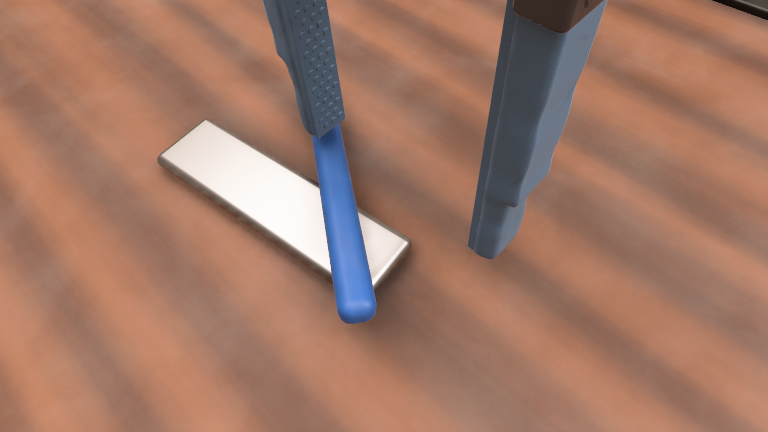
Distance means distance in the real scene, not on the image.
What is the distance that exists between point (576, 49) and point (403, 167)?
0.135 metres

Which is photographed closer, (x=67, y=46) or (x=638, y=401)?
(x=638, y=401)

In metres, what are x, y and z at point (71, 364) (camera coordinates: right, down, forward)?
(-0.120, 0.057, 0.192)

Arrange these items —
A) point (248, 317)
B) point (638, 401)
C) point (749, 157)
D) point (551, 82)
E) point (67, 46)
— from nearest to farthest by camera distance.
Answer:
point (551, 82), point (638, 401), point (248, 317), point (749, 157), point (67, 46)

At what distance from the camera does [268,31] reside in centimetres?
30.4

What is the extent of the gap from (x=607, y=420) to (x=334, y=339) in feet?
0.327

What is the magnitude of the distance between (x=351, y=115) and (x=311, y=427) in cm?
15.2

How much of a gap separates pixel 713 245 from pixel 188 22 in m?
0.309

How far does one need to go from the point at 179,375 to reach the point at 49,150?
15.1 cm

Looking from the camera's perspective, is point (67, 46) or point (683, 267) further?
point (67, 46)

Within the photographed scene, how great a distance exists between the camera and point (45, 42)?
0.310 m

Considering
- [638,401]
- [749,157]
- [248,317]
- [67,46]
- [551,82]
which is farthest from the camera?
[67,46]

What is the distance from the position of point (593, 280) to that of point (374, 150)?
0.114 meters

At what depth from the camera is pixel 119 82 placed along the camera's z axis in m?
0.284

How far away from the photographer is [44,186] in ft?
0.799

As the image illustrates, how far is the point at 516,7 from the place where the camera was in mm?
98

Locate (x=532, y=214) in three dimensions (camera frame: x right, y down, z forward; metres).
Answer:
(0.065, -0.001, 0.218)

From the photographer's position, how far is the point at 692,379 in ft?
0.576

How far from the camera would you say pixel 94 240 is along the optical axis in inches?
8.81

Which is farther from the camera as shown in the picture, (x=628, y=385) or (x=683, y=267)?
(x=683, y=267)

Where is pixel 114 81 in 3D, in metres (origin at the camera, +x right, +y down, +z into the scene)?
(-0.154, -0.077, 0.285)

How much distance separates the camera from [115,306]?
205 millimetres

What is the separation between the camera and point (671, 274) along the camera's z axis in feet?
0.651
